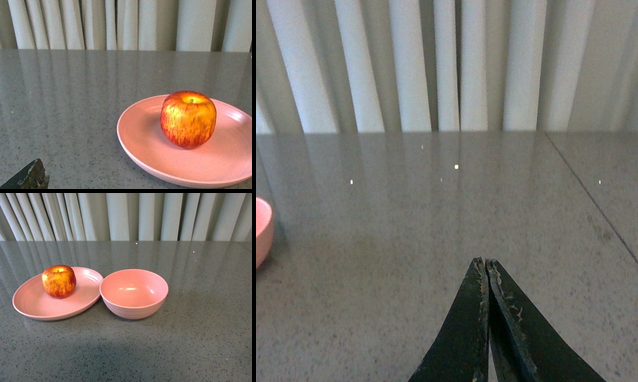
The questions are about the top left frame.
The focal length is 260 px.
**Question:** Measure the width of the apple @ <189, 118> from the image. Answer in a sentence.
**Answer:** The apple @ <189, 118> is approximately 6.7 cm in width.

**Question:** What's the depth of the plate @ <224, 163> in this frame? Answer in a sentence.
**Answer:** Along the camera's viewing axis, the plate @ <224, 163> is 31.7 cm out.

